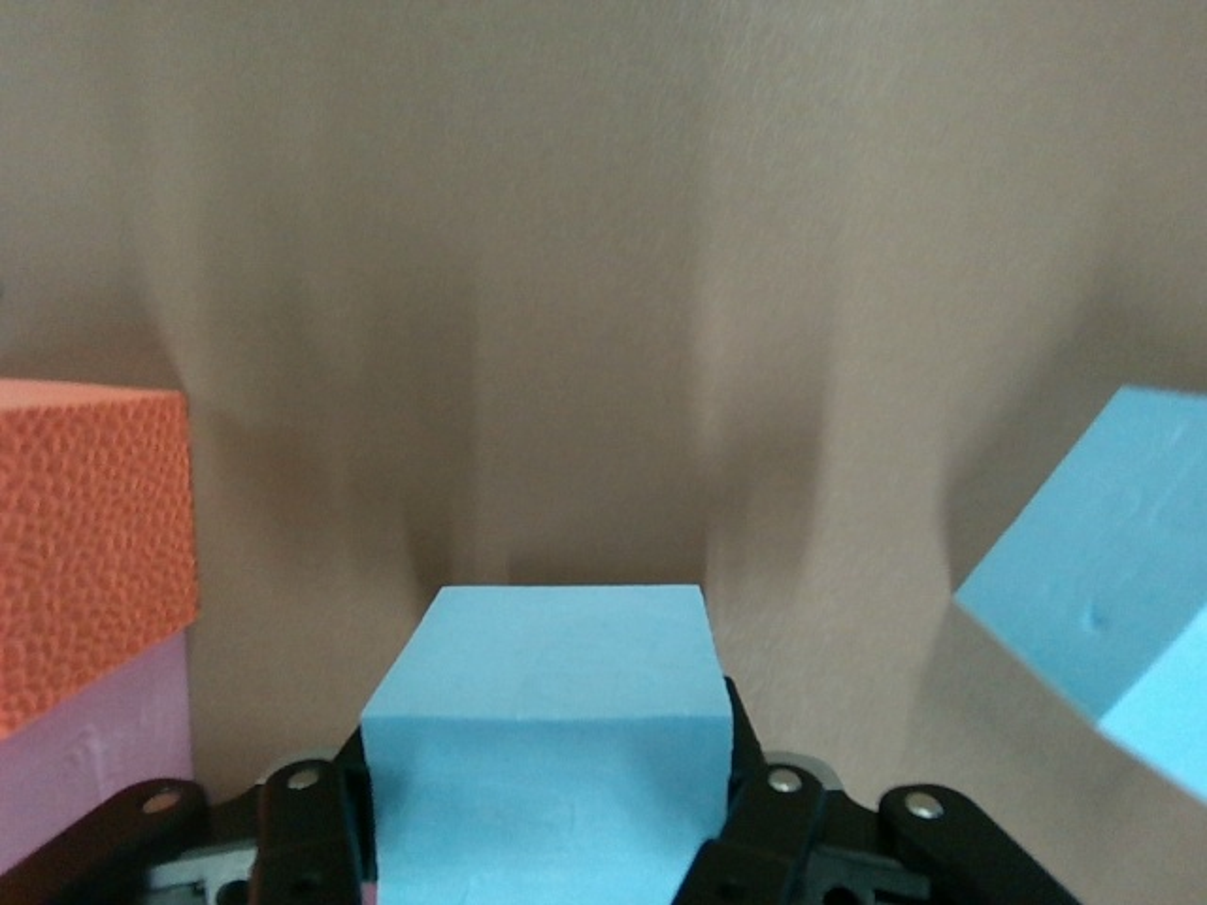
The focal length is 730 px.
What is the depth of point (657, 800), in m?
0.120
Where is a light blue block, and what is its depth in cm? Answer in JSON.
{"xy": [547, 726], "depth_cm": 11.8}
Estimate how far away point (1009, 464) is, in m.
0.169
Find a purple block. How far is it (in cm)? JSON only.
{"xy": [115, 736], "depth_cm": 16.7}
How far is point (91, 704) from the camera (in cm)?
15.9
